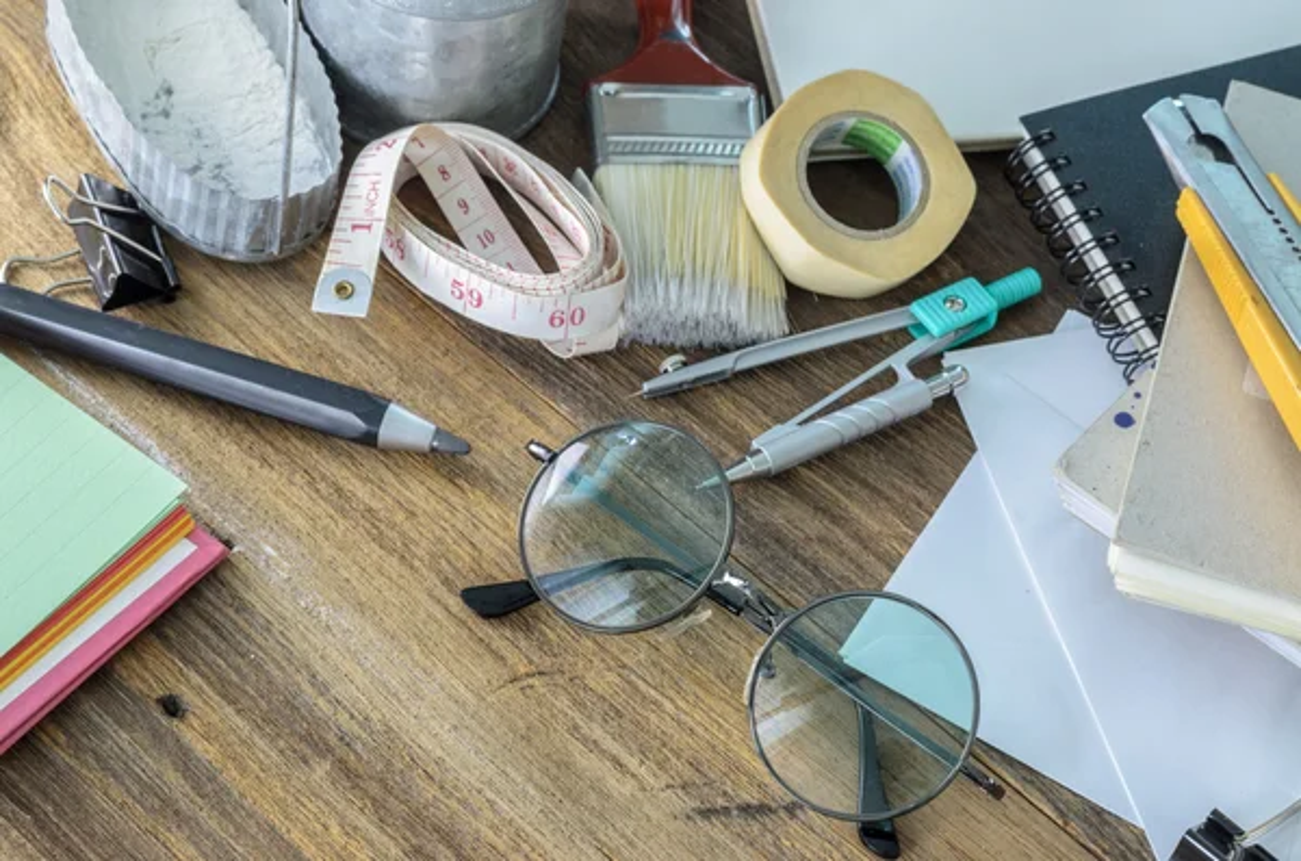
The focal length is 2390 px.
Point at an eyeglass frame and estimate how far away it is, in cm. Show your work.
Position in the image: (757, 619)
Edges: (527, 489), (1000, 788)
Apparent span = √((1000 − 527)² + (788 − 489)²) = 560 px
True span ≈ 13.1 cm
Depth = focal length × true span ÷ apparent span = 2390 × 13.1 ÷ 560 = 55.9 cm
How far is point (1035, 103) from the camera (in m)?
0.641
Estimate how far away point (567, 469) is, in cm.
56.8
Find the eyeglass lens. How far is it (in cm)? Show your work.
Position in the image: (864, 705)
Edges: (755, 677), (970, 734)
Apparent span = √((970 − 755)² + (734 − 677)²) = 222 px
True span ≈ 5.1 cm
Depth = focal length × true span ÷ apparent span = 2390 × 5.1 ÷ 222 = 54.9 cm
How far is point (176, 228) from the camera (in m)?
0.582
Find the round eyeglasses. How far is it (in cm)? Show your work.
Position in the image: (814, 664)
Edges: (532, 452), (1000, 794)
Apparent span = √((1000 − 532)² + (794 − 452)²) = 580 px
True span ≈ 13.5 cm
Depth = focal length × true span ÷ apparent span = 2390 × 13.5 ÷ 580 = 55.6 cm
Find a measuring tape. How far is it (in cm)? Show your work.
Position in the image: (482, 237)
Edges: (343, 196), (623, 287)
Apparent span = √((623 − 343)² + (287 − 196)²) = 294 px
True span ≈ 7.2 cm
Depth = focal length × true span ÷ apparent span = 2390 × 7.2 ÷ 294 = 58.5 cm
